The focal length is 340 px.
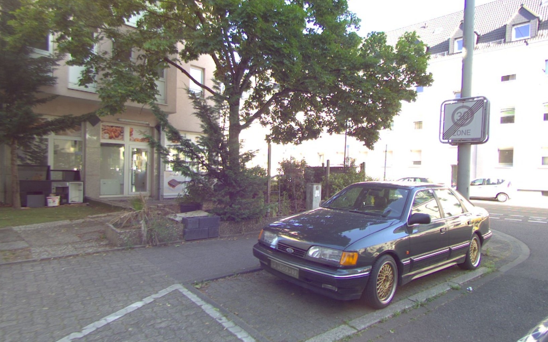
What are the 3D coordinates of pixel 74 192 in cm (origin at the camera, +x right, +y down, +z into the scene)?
(-732, 76, 1194)

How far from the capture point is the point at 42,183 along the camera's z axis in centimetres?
1086

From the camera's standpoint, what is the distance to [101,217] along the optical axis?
8042 mm

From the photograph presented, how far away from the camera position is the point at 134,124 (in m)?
14.2

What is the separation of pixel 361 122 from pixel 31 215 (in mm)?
10481

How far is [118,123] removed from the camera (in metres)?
13.7

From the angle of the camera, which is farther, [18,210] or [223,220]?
[18,210]

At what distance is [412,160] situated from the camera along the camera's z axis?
30.6 meters

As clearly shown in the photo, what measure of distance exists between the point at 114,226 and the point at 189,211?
157cm

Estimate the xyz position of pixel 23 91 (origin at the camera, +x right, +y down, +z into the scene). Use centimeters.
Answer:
(-711, -216, 923)

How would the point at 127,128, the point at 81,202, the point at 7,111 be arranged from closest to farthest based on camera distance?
the point at 7,111 → the point at 81,202 → the point at 127,128

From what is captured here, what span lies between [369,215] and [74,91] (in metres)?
11.2

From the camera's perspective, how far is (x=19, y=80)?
8.70 meters

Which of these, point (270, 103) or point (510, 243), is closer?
point (510, 243)

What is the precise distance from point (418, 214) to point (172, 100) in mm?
11987

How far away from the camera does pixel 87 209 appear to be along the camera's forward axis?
10.2m

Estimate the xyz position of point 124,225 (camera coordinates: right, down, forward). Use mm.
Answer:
(-2815, 997, 6180)

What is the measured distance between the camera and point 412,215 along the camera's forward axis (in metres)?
4.44

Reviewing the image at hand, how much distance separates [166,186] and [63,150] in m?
6.14

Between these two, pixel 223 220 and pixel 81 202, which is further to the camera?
pixel 81 202

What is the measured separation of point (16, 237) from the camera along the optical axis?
6006 mm

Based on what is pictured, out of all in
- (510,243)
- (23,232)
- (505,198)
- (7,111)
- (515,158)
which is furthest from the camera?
(515,158)

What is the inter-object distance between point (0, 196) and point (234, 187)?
8.92 metres
